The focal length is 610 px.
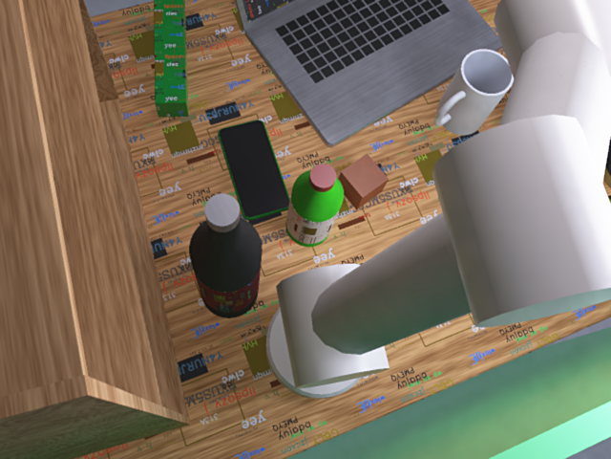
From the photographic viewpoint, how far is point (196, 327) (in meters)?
0.791

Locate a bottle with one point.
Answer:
(226, 258)

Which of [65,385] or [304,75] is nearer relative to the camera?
[65,385]

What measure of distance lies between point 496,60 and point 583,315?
373mm

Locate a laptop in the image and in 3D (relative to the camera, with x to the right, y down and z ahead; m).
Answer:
(362,54), at (0.087, -0.269, 0.937)

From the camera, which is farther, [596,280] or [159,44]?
[159,44]

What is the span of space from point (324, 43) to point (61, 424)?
2.421ft

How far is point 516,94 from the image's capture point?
46.4 cm

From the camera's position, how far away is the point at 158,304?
788 mm

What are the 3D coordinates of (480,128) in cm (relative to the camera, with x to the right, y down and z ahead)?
(26.7, -15.3, 92.9)

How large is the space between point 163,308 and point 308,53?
438 millimetres

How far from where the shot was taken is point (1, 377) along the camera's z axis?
0.254 meters

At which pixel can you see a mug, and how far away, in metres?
(472, 101), 0.839 metres

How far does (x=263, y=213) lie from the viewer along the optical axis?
0.842 meters

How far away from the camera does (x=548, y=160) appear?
0.369 m

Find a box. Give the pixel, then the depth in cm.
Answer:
(170, 58), 87.1 cm

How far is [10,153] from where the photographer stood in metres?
0.286

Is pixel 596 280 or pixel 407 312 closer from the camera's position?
pixel 596 280

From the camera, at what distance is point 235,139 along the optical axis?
87.5 centimetres

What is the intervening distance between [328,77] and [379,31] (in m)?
0.120

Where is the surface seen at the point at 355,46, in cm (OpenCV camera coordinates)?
(7.7, -28.2, 94.0)
